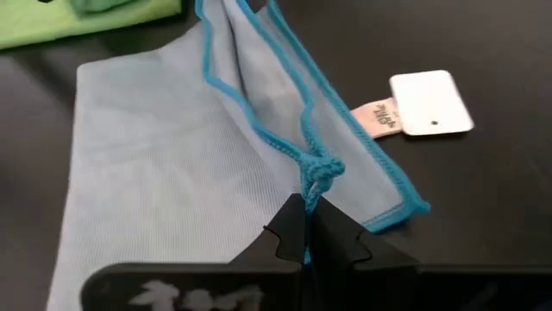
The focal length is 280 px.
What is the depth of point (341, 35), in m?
0.208
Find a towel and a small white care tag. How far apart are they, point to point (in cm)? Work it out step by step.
Towel: pixel (217, 128), depth ≈ 17.7 cm
Small white care tag: pixel (432, 109), depth ≈ 16.0 cm
Difference across the image ≈ 12.7 cm
Depth difference = 17.7 − 16.0 = 1.7 cm
Total distance = √(difference across the image² + depth difference²) = √(12.7² + 1.7²) = 12.8 cm
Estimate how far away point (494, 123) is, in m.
0.148
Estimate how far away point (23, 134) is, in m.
0.230
